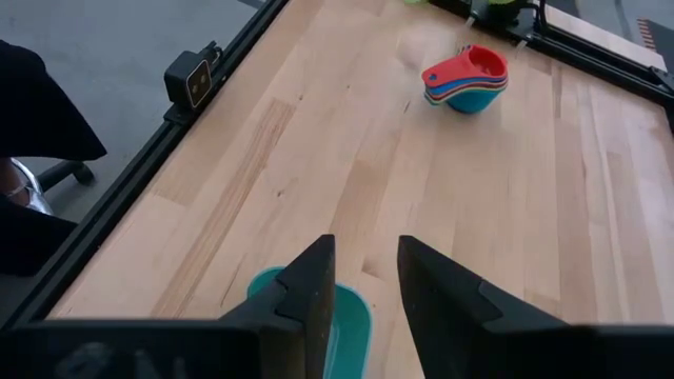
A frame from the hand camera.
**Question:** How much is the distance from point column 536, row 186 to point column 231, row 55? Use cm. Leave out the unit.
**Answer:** 46.7

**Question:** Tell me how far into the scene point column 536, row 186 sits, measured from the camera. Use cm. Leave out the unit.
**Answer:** 48.5

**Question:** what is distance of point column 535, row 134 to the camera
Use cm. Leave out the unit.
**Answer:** 54.0

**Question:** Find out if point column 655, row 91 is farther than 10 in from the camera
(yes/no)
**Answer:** Yes

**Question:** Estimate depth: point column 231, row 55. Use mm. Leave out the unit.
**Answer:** 469

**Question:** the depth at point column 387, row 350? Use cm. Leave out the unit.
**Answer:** 33.3

